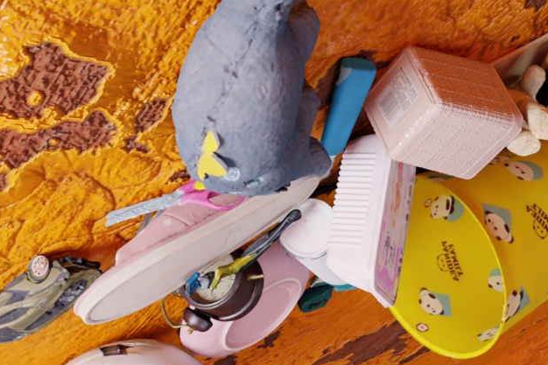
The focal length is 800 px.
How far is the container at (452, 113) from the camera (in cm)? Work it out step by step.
Edges: (368, 94), (520, 132)
Real size across the line of sight ≈ 14.6 cm
Apparent size = sqrt((520 - 368)^2 + (132 - 94)^2) = 157 px
Distance from the camera = focal length * real size / apparent size = 800 * 14.6 / 157 = 74.4 cm
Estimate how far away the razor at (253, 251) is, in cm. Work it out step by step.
Edges: (184, 291), (301, 216)
Real size across the line of sight ≈ 13.8 cm
Apparent size = sqrt((301 - 184)^2 + (291 - 216)^2) = 139 px
Distance from the camera = focal length * real size / apparent size = 800 * 13.8 / 139 = 79.4 cm
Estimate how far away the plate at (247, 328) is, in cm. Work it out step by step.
Edges: (198, 355), (299, 262)
Real size across the line of sight ≈ 16.8 cm
Apparent size = sqrt((299 - 198)^2 + (355 - 262)^2) = 137 px
Distance from the camera = focal length * real size / apparent size = 800 * 16.8 / 137 = 98.1 cm
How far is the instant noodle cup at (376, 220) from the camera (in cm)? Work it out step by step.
Edges: (379, 138), (354, 286)
Real size across the line of sight ≈ 15.6 cm
Apparent size = sqrt((379 - 354)^2 + (286 - 138)^2) = 150 px
Distance from the camera = focal length * real size / apparent size = 800 * 15.6 / 150 = 83.2 cm
